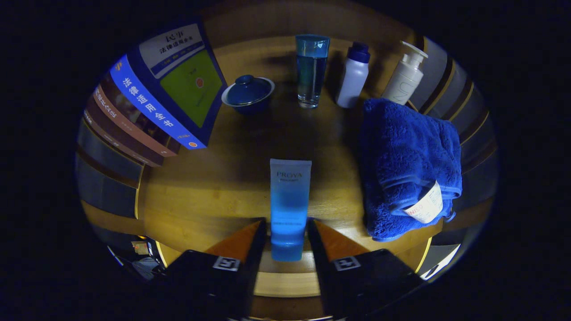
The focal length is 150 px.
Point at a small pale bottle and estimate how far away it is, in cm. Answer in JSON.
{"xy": [353, 76], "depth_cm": 13.5}
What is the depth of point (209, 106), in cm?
19.7
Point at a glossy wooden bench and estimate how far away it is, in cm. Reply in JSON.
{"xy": [223, 187], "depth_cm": 17.0}
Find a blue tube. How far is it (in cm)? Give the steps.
Pixel: (289, 201)
Endpoints: (270, 210), (307, 210)
Size in pixels = 307 - 270 = 37 px
Real size ≈ 3.4 cm
Distance from the camera = focal length * real size / size in pixels = 150 * 3.4 / 37 = 13.8 cm
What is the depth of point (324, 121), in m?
0.199
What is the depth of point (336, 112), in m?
0.205
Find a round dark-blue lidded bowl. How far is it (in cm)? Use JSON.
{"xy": [248, 93], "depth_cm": 16.9}
